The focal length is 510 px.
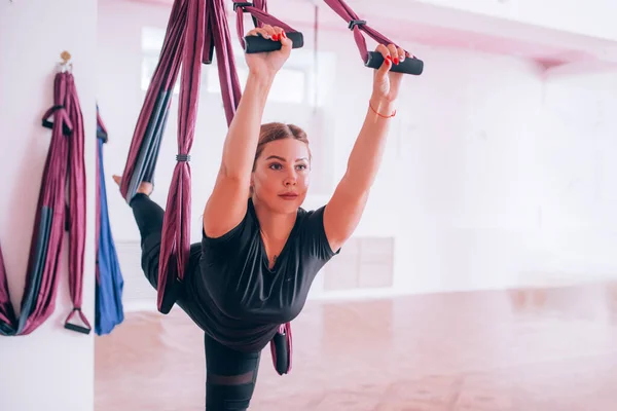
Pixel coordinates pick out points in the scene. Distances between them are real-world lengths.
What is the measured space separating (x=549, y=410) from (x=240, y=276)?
93.3 inches

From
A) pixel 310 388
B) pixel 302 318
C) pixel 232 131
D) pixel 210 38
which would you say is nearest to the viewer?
pixel 232 131

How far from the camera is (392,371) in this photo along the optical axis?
3.11m

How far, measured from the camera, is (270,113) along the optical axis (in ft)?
14.4

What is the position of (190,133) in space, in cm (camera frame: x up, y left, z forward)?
(14, 23, 101)

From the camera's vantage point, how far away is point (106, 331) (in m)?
2.18

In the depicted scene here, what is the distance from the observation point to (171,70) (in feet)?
3.73

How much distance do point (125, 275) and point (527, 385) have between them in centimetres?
296

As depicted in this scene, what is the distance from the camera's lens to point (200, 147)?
13.4 feet

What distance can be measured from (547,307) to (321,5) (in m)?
3.62

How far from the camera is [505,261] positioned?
18.5ft

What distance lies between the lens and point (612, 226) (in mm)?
5812

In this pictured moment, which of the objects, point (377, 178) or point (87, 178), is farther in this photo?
point (377, 178)

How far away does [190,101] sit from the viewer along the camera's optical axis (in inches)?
39.1

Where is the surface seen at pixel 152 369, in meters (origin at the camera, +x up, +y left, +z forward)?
(-0.95, 0.90, 2.94)

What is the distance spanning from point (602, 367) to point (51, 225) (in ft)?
11.2

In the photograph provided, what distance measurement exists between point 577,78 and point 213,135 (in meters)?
4.11

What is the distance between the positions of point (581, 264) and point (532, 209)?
3.28 feet

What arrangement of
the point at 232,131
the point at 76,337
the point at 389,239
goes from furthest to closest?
the point at 389,239, the point at 76,337, the point at 232,131

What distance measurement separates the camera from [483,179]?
536 centimetres

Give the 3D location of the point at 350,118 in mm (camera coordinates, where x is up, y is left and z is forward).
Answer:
(802, -385, 4695)

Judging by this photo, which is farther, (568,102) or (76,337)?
(568,102)

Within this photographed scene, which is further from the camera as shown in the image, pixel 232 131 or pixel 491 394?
pixel 491 394
